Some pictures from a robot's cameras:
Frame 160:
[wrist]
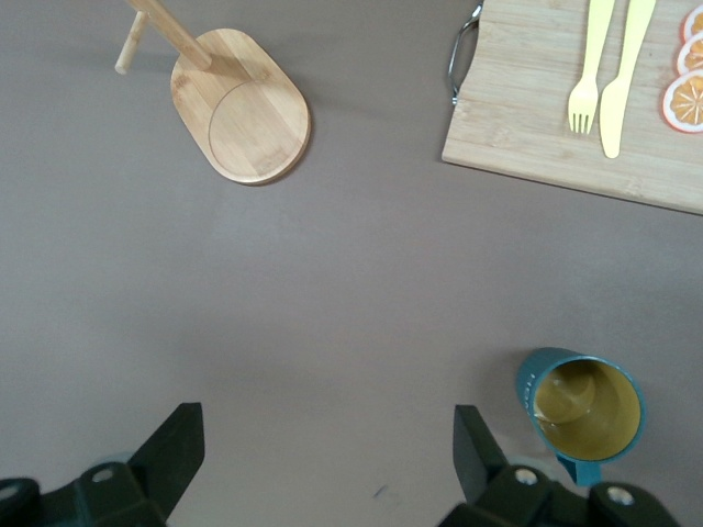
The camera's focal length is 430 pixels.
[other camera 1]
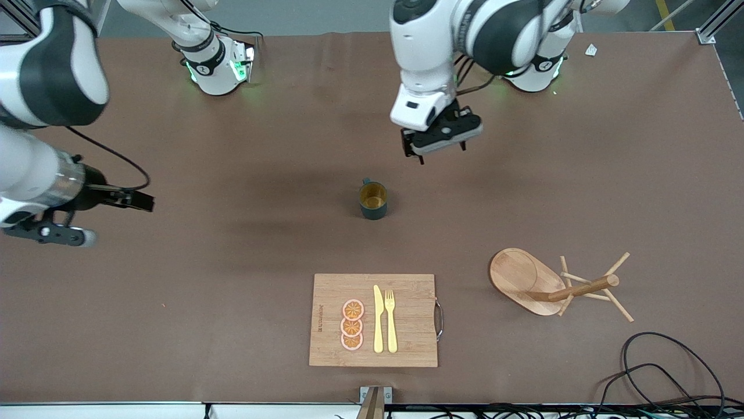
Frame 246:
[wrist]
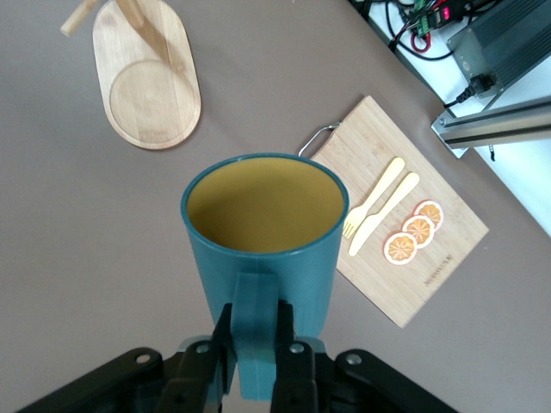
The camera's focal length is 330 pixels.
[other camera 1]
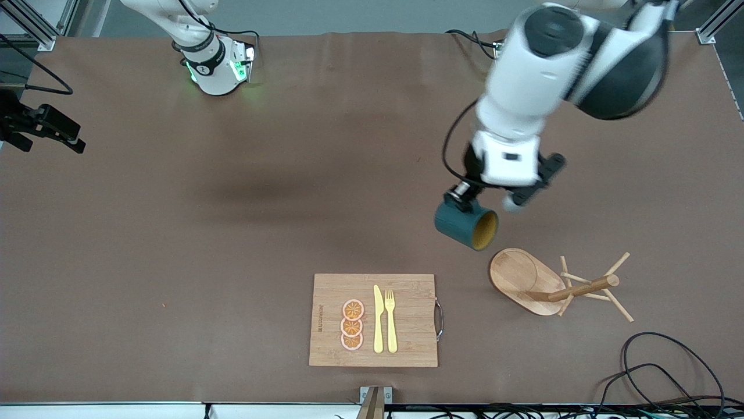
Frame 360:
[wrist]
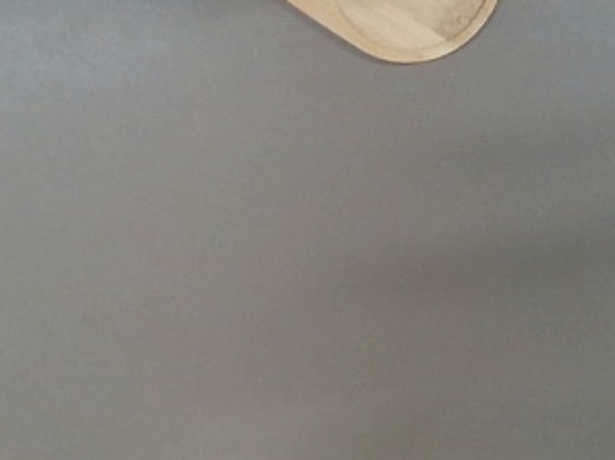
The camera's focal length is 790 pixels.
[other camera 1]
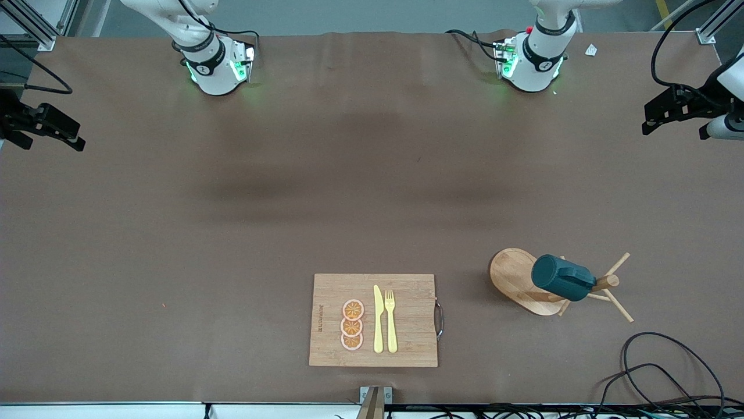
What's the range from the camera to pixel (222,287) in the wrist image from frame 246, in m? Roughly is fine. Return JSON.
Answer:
{"estimate_m": 0.15}
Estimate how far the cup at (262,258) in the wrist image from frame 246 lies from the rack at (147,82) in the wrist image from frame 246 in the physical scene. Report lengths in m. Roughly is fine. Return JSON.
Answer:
{"estimate_m": 0.44}
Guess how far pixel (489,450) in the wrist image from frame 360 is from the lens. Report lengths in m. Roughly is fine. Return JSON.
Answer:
{"estimate_m": 0.67}
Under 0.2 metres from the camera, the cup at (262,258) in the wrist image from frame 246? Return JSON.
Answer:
{"estimate": true}
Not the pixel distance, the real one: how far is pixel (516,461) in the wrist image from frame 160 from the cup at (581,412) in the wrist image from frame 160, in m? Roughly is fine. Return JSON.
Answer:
{"estimate_m": 0.08}
